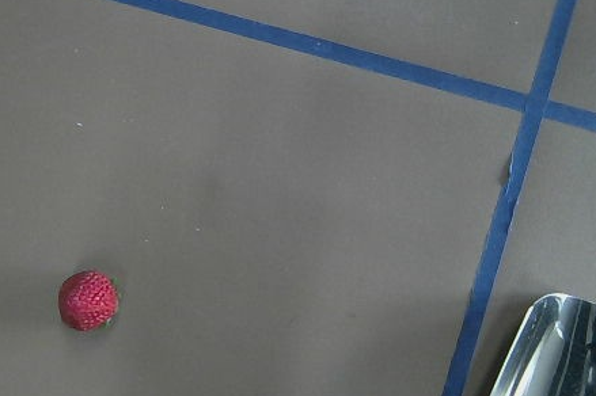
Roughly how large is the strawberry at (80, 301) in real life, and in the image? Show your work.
Actual size ≈ 3.1 cm
Endpoints: (58, 307), (118, 292)
Size in the image = √((118 − 58)² + (307 − 292)²) = 62 px
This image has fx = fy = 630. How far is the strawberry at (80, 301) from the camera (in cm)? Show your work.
Distance from the camera = focal length × actual size / size in the image = 630 × 3.1 / 62 = 31.5 cm
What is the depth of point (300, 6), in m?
0.354
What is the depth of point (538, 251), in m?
0.336
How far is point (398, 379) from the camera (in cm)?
33.8
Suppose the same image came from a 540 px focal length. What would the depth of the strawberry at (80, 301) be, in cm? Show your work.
Distance from the camera = focal length × actual size / size in the image = 540 × 3.1 / 62 = 27.0 cm
